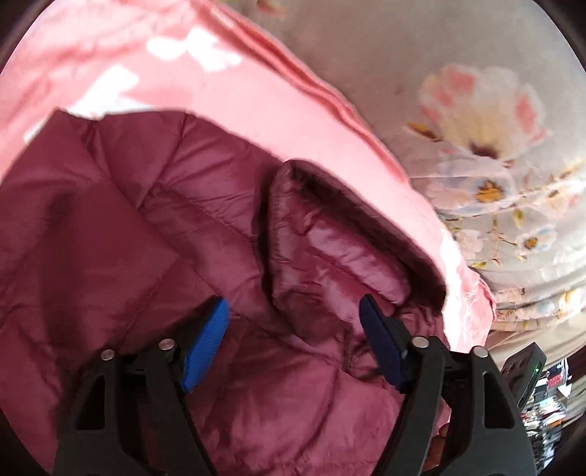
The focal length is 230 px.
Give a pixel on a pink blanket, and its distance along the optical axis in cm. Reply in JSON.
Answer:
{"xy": [227, 99], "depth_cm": 17.3}

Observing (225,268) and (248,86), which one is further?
(248,86)

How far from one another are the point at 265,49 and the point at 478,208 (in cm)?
46.9

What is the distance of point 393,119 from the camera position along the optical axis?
256mm

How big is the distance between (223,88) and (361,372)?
28.2cm

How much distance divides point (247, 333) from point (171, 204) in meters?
0.082

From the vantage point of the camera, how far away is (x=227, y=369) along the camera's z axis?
0.100m

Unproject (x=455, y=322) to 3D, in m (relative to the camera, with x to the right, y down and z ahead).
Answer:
(0.326, 0.170, 0.341)

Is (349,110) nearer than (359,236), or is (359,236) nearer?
(359,236)

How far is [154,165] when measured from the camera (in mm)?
102

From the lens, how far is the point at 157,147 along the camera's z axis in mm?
105

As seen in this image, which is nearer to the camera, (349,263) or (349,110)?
(349,263)

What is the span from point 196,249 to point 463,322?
0.580m

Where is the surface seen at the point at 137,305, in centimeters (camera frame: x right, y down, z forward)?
(-6.7, 2.9, 7.8)

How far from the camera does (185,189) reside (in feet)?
0.366

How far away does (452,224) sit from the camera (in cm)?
44.3

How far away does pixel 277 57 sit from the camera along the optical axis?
21.3cm

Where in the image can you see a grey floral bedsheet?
(476, 128)

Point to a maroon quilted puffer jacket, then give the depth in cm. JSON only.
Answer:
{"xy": [154, 227], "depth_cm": 9.8}

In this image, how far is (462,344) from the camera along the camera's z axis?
0.346 metres
